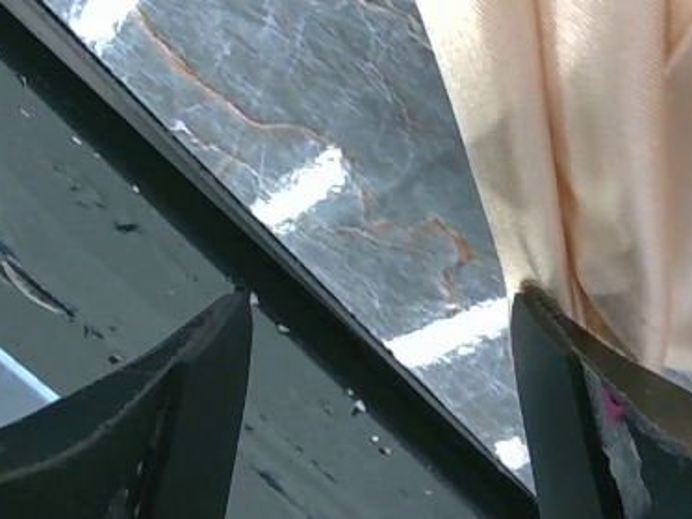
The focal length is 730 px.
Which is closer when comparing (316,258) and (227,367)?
(227,367)

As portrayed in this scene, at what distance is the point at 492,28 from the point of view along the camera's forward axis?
11.5 cm

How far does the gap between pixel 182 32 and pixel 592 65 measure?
0.274 feet

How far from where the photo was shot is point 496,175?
0.133 m

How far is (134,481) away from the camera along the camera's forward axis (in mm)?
84

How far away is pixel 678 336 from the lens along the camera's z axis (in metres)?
0.139

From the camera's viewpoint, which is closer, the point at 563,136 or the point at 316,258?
the point at 563,136

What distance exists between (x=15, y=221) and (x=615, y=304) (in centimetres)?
16.5

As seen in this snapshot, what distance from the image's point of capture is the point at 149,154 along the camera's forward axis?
18.2cm

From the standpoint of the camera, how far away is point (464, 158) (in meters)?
0.143

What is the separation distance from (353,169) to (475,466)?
105mm

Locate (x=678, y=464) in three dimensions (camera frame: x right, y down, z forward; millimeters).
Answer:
(30, 19, 66)

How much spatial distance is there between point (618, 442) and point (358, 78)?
86 mm

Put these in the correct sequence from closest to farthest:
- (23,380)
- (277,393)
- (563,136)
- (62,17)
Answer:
(563,136)
(62,17)
(277,393)
(23,380)

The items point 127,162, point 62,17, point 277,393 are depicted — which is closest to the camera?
point 62,17

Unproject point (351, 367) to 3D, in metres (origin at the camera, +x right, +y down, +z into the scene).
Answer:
(0.002, 0.030, 0.204)

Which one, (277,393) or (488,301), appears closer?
(488,301)

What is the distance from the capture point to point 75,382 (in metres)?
0.256

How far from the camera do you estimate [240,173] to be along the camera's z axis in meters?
0.170

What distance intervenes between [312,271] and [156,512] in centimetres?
9.6

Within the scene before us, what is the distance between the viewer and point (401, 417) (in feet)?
0.689

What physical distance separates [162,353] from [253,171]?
6.5cm

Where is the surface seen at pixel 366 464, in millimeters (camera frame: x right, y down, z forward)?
(7, 63, 228)
